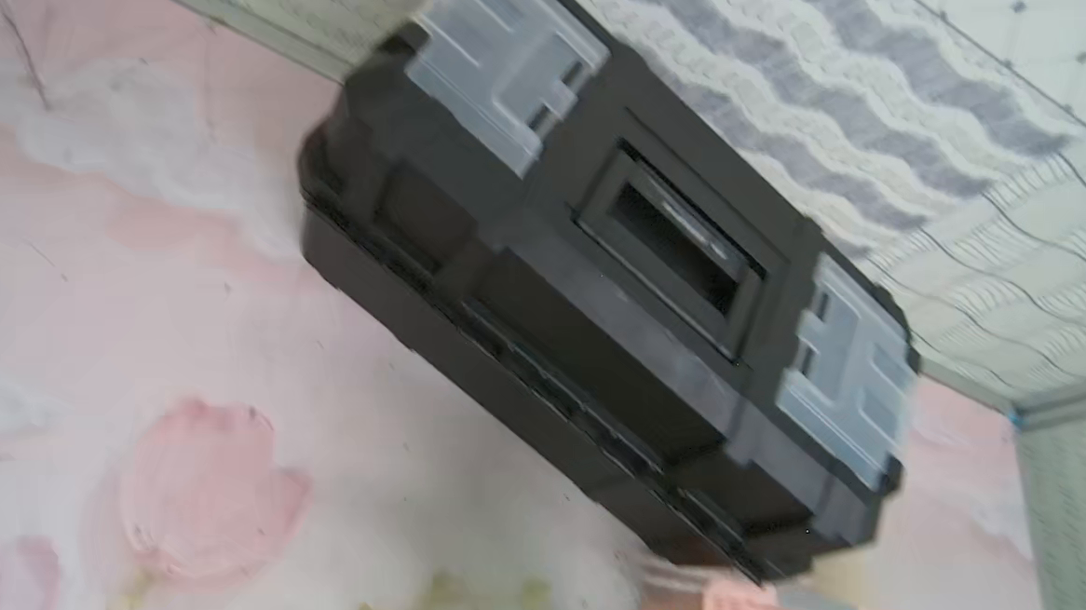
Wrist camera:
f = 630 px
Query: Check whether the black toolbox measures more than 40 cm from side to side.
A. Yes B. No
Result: B
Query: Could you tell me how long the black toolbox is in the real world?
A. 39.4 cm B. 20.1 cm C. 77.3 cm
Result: A
